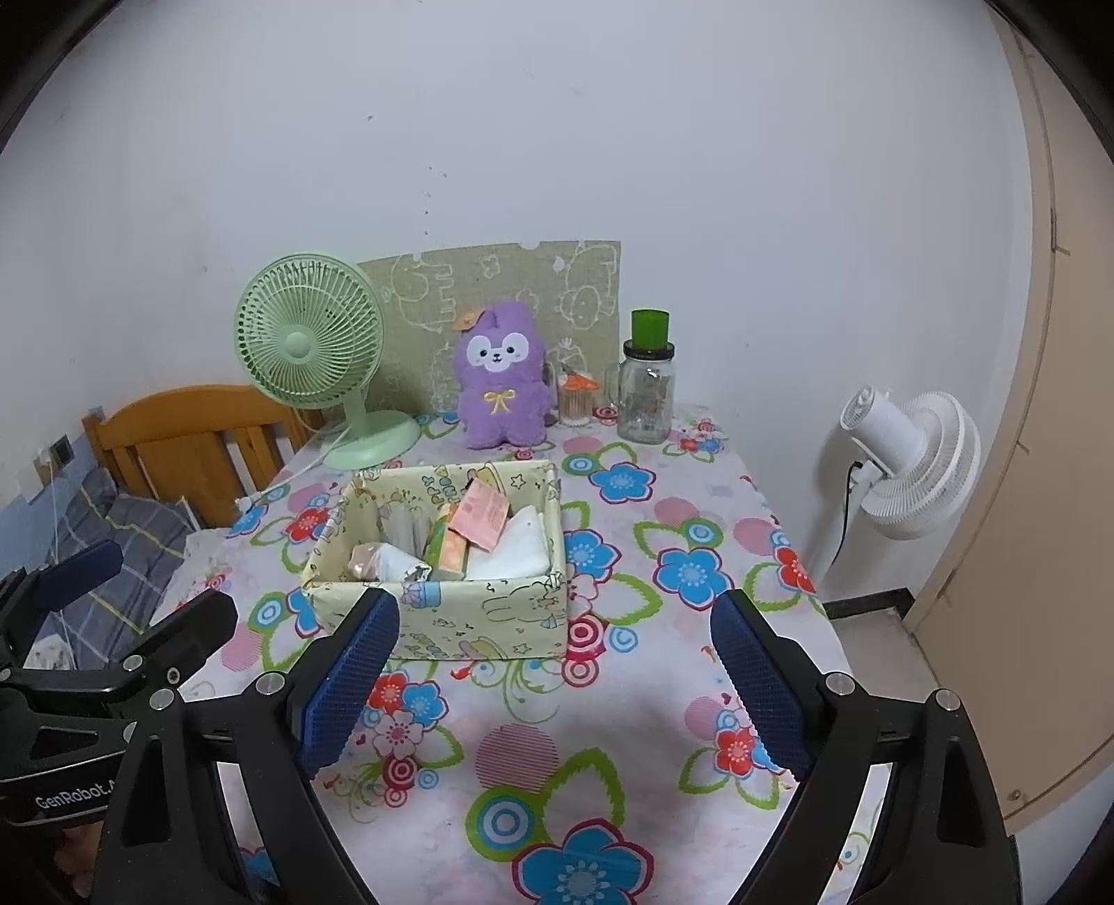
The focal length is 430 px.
So the gripper opens to 8 centimetres. Is the fuzzy purple plush narrow enough for it? Return a boolean.
False
Which way, up or down in the image, would the pink packet have to slide to end up at the fuzzy purple plush?
Up.
Toward the pink packet: does the fuzzy purple plush go closer to the camera or farther from the camera?
Closer.
